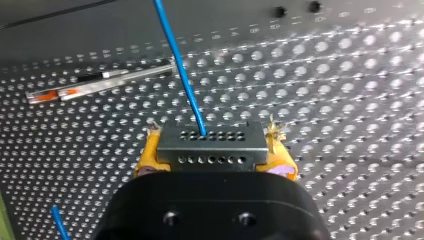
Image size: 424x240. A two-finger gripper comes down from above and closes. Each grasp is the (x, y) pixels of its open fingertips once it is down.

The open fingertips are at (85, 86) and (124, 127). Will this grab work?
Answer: No

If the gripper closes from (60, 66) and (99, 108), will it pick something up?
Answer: Yes

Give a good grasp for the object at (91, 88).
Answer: [[74, 64], [82, 108]]

